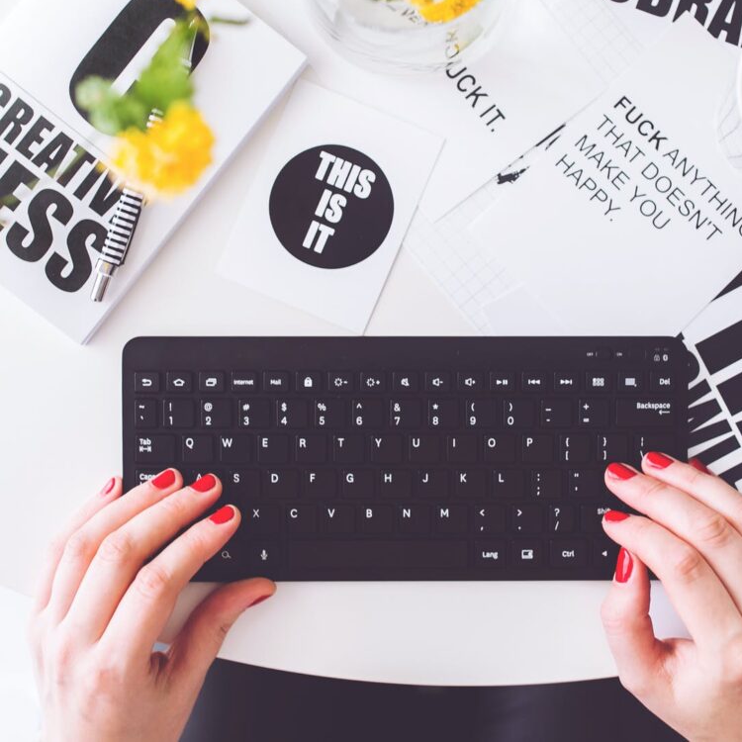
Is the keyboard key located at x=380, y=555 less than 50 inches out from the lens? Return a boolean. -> True
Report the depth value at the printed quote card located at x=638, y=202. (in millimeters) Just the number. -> 528
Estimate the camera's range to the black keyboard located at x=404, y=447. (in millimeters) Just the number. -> 511
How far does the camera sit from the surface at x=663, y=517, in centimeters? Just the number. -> 50.1
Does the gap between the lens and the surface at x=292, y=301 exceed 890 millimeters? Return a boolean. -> False
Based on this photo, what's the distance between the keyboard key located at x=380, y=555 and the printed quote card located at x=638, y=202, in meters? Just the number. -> 0.192
